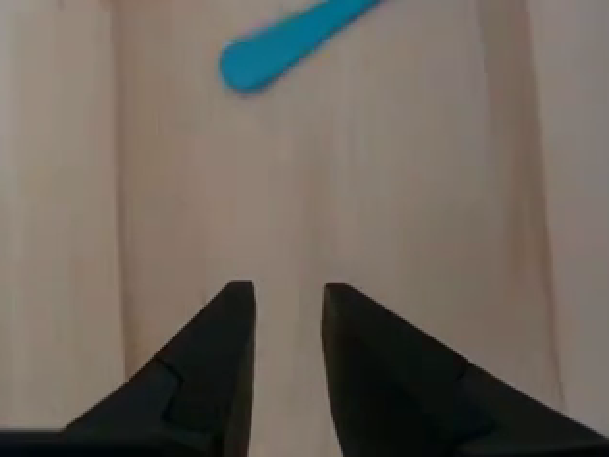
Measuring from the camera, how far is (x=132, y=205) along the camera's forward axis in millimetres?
216

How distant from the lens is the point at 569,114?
0.19 m

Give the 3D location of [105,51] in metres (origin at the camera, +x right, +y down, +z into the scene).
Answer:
(-0.073, -0.065, 0.220)

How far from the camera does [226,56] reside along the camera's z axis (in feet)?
0.68

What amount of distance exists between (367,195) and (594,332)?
76 millimetres

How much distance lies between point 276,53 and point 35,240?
0.366 feet

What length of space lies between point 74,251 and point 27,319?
32 mm

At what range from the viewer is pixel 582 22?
0.19 metres

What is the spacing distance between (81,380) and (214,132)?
101 mm

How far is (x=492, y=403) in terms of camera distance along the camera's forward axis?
6.8cm

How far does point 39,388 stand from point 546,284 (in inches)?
6.91

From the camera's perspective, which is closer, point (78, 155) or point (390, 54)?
point (390, 54)

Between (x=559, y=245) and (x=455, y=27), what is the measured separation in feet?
0.24

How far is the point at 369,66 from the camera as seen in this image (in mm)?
201

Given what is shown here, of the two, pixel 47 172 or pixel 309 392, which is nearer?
pixel 309 392

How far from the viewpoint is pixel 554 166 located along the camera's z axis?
0.19m

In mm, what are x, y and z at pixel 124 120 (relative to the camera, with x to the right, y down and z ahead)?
(-65, -39, 218)

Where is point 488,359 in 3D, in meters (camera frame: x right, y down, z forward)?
(0.054, 0.039, 0.193)

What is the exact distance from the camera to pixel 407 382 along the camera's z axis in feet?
0.23

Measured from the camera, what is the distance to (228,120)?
21.0cm
